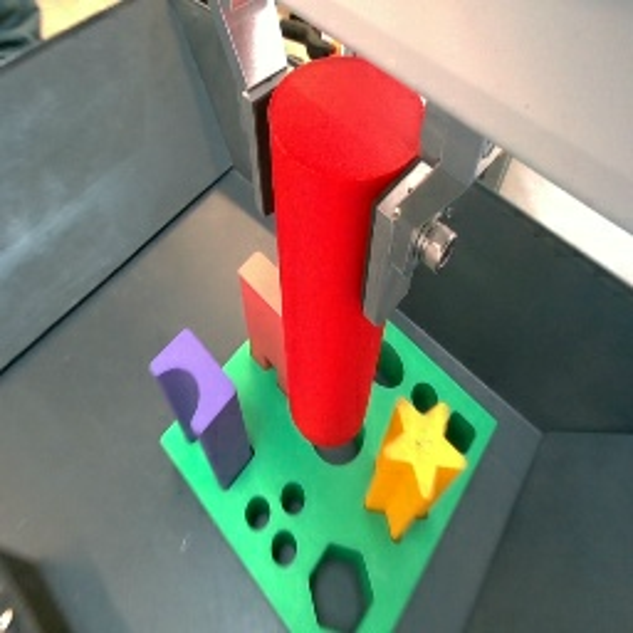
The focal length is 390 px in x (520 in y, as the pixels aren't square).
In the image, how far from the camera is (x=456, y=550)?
0.37 m

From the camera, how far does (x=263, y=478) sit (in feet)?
1.14

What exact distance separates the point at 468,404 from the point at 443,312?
9.2 centimetres

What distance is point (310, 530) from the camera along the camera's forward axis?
0.33 metres

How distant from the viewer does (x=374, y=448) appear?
0.36 m

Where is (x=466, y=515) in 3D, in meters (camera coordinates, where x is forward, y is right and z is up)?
(0.383, 0.156, -0.149)

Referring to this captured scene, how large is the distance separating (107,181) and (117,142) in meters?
0.04

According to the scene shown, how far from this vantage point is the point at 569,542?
0.33 metres

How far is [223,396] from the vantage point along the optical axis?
0.27m

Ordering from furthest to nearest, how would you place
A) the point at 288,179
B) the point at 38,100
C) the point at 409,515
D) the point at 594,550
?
the point at 38,100 > the point at 594,550 > the point at 409,515 > the point at 288,179

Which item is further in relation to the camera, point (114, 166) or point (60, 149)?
point (114, 166)

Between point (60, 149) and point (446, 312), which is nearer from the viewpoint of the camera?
point (446, 312)

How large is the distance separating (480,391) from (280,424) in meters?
0.23

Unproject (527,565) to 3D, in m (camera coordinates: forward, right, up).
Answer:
(0.339, 0.194, -0.166)

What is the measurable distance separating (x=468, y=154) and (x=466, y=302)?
0.35 meters

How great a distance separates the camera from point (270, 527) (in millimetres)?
329

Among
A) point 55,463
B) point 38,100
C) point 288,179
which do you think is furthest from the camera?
point 38,100

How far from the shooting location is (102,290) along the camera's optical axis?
493 mm

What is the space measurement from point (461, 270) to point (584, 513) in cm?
19.6

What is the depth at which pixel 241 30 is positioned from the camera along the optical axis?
0.404ft

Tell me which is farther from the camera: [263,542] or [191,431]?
[191,431]

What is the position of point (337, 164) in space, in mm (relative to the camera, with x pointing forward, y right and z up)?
(109, 8, 32)

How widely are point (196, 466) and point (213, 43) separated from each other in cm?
39.2
